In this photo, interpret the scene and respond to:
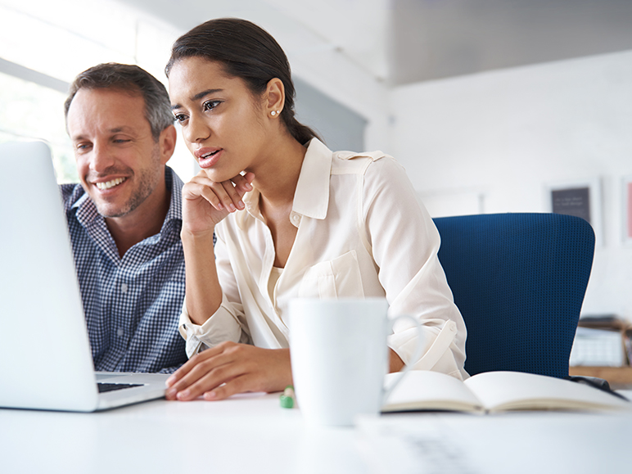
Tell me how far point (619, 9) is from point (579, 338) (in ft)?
8.03

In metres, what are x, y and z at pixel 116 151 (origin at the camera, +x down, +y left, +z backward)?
(-0.23, 0.53, -1.49)

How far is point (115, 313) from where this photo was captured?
134 cm

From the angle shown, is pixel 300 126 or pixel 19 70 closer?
pixel 300 126

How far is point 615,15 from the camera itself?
4.19m

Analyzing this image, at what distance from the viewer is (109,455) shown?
1.46ft

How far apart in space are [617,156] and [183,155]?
3.57 m

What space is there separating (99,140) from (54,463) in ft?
3.88

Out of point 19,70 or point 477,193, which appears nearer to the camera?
point 19,70

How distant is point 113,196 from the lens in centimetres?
146

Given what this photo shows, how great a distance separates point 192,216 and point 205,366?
1.67ft

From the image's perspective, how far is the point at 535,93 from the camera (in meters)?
5.13

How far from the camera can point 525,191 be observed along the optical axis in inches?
201

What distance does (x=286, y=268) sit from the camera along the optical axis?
3.70 ft

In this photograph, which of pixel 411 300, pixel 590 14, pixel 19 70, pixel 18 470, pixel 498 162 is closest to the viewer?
pixel 18 470

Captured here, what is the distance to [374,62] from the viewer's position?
17.2 ft

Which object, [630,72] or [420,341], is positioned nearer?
[420,341]

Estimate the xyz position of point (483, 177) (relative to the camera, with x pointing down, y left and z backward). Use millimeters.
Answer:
(-566, -1585, -5307)

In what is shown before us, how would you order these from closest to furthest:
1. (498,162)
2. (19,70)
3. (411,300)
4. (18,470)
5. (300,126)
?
(18,470)
(411,300)
(300,126)
(19,70)
(498,162)

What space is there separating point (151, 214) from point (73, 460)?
120cm

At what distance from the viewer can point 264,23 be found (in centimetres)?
416

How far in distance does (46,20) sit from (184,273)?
9.42 feet

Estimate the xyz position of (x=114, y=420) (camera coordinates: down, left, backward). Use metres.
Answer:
(0.19, 0.21, -0.58)
